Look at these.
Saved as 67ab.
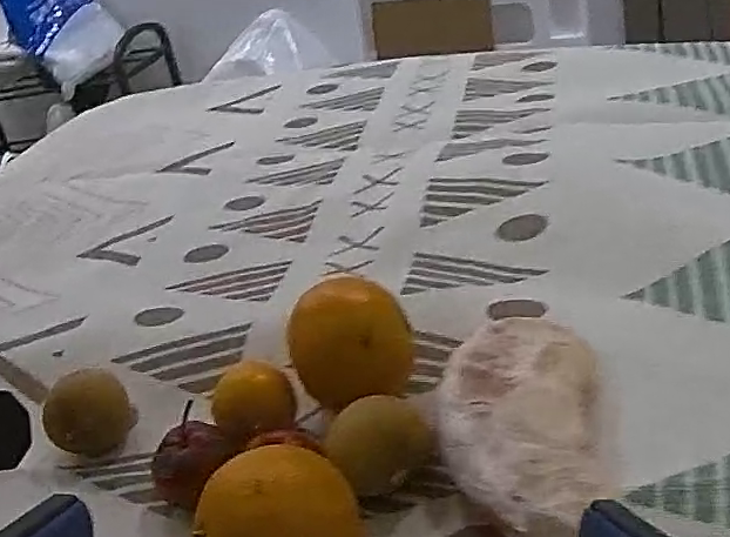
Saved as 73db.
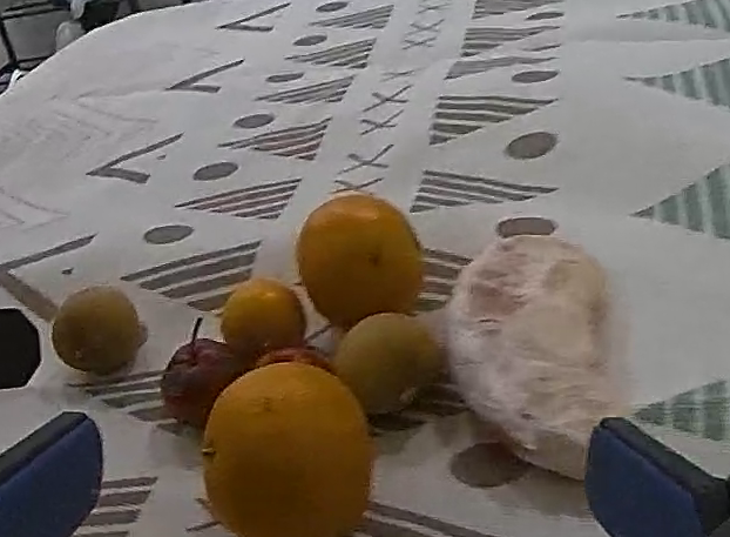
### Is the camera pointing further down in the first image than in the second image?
no

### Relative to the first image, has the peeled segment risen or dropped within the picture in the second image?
risen

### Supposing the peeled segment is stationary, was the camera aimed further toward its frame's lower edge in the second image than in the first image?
yes

